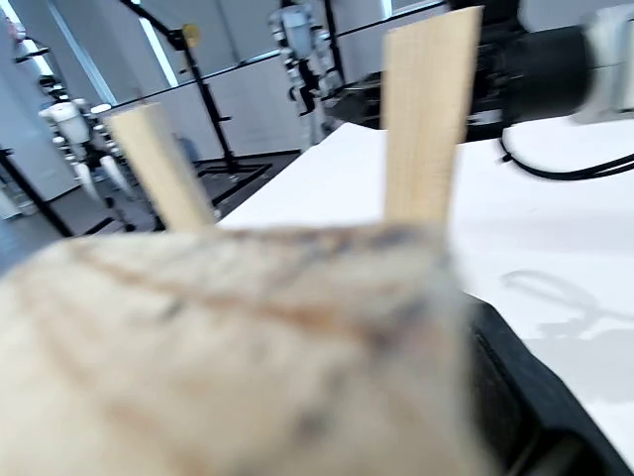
Prompt: What's the distance between point (280, 340) and point (271, 390), in mm? No need to be exact.
Response: 11 mm.

Prompt: Depth to point (165, 344), please.
(a) 69 mm
(b) 33 mm
Response: (a)

Prompt: Camera distance of point (271, 390)?
(a) 59 mm
(b) 29 mm
(c) 14 mm
(d) 123 mm
Response: (a)

Prompt: Is the gap between the camera and point (243, 206) smaller than 1400 mm?
(a) No
(b) Yes
Response: (b)

